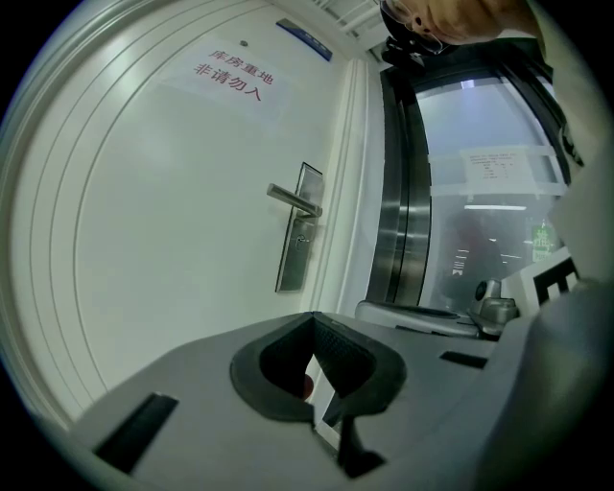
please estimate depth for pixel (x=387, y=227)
0.532 metres or so.
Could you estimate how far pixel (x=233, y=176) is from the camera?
I'd say 0.250 metres.
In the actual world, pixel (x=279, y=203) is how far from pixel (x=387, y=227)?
My estimate is 0.435 metres.
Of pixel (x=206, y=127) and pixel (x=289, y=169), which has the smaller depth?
Closer: pixel (x=206, y=127)
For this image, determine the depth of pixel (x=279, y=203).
That's 0.316 metres.
